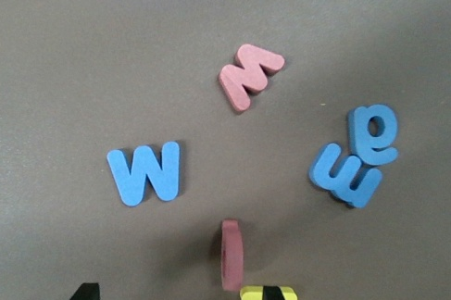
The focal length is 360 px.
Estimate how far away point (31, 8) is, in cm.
18.7
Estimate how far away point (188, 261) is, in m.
0.204
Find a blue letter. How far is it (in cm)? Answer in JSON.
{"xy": [131, 183], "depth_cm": 19.2}
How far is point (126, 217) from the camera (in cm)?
20.0
